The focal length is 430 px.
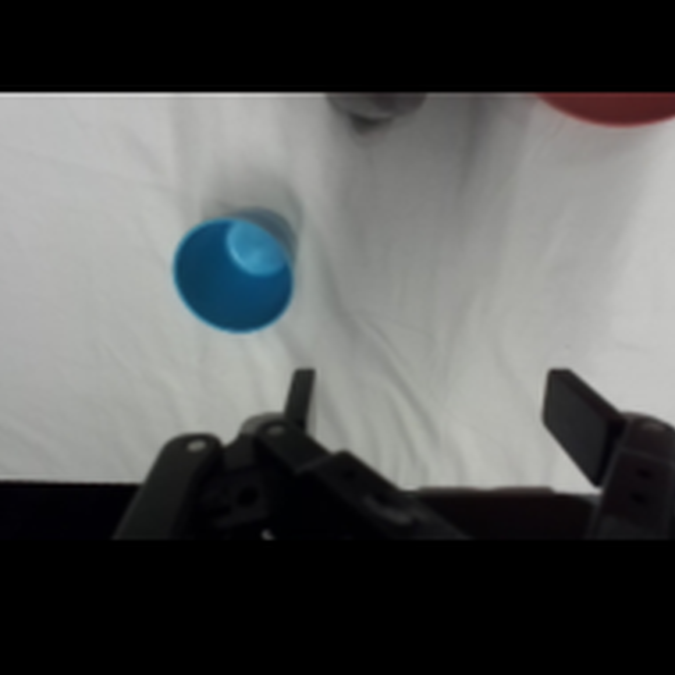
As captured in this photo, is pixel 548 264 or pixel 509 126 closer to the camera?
pixel 509 126

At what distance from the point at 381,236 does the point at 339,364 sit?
12.5 cm

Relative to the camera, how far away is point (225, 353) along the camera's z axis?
1.319ft

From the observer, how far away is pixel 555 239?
13.10 inches

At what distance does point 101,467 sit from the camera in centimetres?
47.7

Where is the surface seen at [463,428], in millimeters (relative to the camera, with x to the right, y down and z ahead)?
(125, 89, 422)

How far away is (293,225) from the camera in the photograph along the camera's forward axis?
13.53 inches

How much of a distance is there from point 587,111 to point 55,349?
46.9 centimetres

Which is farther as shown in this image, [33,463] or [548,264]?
[33,463]

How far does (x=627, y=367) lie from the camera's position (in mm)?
379

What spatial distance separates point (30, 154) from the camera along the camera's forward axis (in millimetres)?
334

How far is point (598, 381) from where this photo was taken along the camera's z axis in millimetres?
388

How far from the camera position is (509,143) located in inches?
11.98

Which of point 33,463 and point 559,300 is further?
point 33,463

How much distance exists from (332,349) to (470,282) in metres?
0.135

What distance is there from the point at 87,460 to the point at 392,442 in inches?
12.75

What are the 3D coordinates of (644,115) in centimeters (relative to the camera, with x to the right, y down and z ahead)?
(18.1, -13.1, 24.1)

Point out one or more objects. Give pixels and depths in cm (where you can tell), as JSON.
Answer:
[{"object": "blue cup", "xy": [236, 271], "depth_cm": 35.6}, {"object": "pink bowl", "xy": [630, 104]}]
